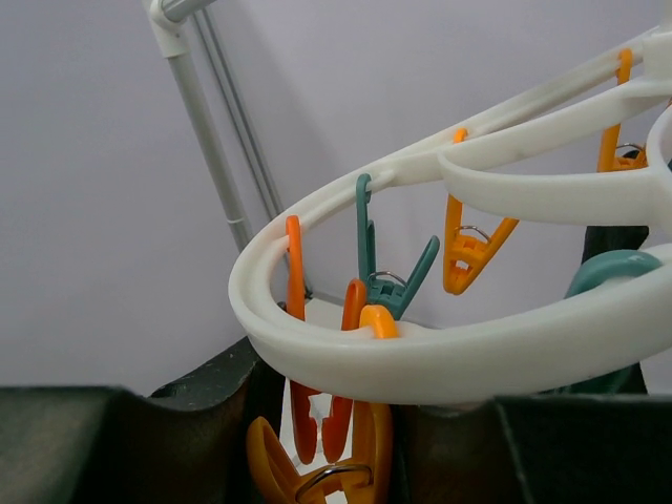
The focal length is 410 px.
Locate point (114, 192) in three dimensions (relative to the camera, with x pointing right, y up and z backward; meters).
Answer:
(-0.375, 0.107, -0.693)

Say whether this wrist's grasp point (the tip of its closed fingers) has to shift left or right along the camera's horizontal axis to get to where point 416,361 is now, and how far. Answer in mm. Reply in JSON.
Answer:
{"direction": "right", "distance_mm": 18}

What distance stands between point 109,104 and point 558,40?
651mm

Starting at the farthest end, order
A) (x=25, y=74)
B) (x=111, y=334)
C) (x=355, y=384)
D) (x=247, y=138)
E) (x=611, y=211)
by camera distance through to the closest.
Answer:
(x=247, y=138)
(x=111, y=334)
(x=25, y=74)
(x=611, y=211)
(x=355, y=384)

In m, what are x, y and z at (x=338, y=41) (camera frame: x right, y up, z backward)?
(0.004, 0.319, -0.609)

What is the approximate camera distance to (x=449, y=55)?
51.3 centimetres

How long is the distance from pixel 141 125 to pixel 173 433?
0.787 meters

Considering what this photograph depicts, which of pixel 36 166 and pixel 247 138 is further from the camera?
pixel 247 138

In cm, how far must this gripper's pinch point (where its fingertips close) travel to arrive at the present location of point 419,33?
49.7

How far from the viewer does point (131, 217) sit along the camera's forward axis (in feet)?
2.358

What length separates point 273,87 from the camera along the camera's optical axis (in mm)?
747

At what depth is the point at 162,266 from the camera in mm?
772

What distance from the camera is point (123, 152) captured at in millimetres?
694

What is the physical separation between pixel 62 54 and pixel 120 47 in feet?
0.290

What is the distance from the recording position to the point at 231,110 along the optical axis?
0.822 meters

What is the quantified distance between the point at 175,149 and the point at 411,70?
45.0 centimetres

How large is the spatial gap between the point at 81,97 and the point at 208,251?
0.341 metres

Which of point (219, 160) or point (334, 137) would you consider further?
point (334, 137)

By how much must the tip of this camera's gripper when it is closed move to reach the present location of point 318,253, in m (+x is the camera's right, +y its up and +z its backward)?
(-0.035, 0.025, -0.778)

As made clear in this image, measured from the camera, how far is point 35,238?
0.622 meters

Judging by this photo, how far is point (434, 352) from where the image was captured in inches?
2.83

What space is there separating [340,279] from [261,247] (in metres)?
0.791

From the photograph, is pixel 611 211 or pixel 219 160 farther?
pixel 219 160

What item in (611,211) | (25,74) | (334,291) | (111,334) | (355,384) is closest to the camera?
(355,384)

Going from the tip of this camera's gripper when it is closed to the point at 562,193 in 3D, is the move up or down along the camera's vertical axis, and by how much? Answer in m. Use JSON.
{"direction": "up", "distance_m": 0.037}

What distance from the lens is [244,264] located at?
0.404 feet

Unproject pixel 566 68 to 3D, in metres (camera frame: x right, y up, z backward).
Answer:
(0.248, 0.201, -0.437)
